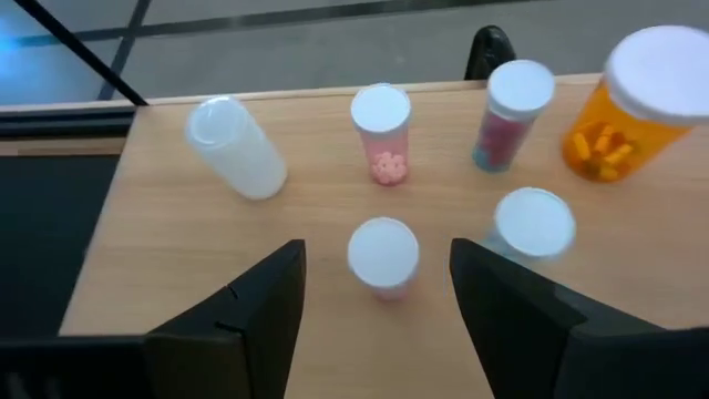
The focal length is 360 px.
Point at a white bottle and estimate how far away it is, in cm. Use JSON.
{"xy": [233, 144], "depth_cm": 17.1}
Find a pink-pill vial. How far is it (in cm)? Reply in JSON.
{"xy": [380, 110], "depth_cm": 15.8}
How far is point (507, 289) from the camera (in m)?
0.07
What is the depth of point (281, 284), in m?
0.08
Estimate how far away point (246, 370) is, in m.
0.06
